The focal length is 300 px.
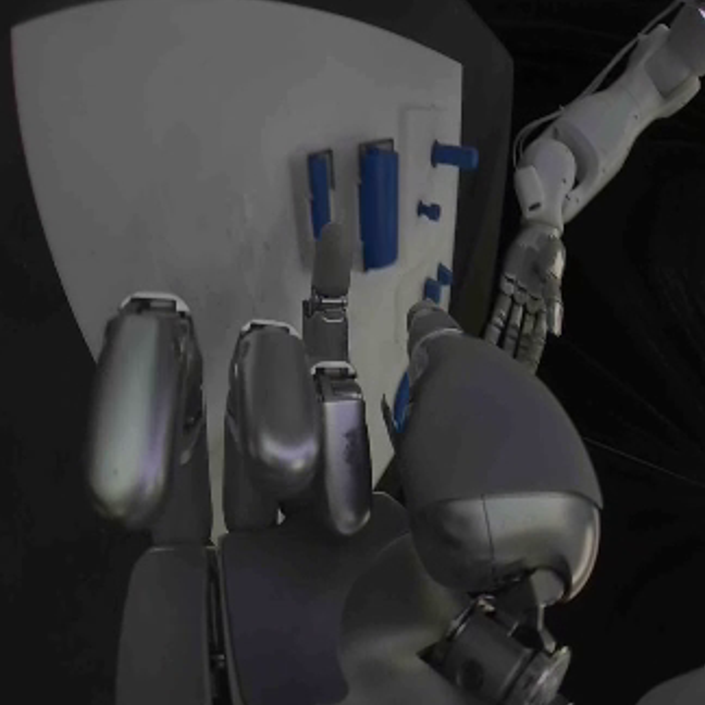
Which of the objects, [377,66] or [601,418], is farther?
[601,418]

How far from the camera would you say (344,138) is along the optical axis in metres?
0.161

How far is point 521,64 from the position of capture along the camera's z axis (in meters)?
0.808

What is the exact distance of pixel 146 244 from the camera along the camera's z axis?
3.72 inches

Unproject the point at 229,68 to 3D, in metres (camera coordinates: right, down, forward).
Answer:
(-0.054, -0.096, 0.096)

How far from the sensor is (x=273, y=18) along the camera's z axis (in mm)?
100

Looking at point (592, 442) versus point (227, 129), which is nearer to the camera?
point (227, 129)

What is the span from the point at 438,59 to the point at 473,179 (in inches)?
7.44

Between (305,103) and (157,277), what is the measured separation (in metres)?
0.103

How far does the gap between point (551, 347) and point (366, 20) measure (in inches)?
37.07

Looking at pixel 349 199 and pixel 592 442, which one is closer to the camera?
pixel 349 199

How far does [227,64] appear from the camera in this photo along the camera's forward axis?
94mm

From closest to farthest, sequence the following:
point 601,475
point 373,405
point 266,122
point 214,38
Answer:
point 214,38 → point 266,122 → point 373,405 → point 601,475

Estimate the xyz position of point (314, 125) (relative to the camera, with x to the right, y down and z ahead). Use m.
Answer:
(-0.022, -0.100, 0.141)

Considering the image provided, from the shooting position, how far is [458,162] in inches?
9.08

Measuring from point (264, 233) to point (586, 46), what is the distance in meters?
1.344

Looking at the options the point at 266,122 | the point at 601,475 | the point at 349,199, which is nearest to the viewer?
the point at 266,122

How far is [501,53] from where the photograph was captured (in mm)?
378

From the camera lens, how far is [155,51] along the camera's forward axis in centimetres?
7.1

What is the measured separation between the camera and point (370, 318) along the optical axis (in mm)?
245

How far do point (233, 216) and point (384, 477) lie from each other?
0.345m

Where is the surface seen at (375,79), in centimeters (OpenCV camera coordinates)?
(1.4, -15.0, 16.5)

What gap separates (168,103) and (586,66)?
1359 mm
